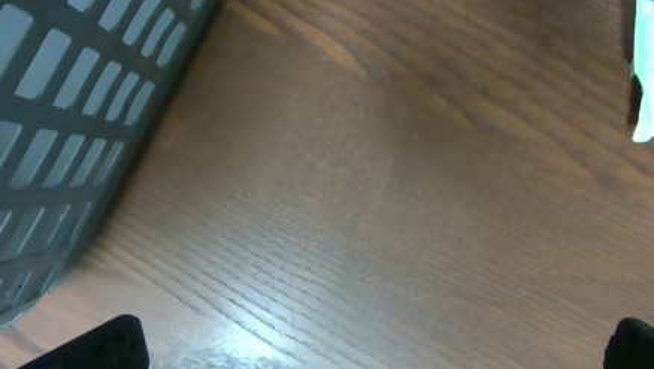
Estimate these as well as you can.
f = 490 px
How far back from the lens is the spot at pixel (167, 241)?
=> 318 millimetres.
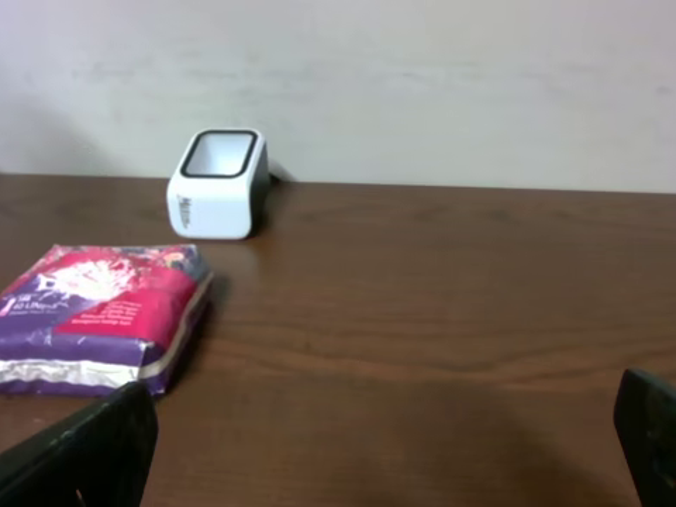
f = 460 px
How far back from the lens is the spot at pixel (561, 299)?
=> 380 millimetres.
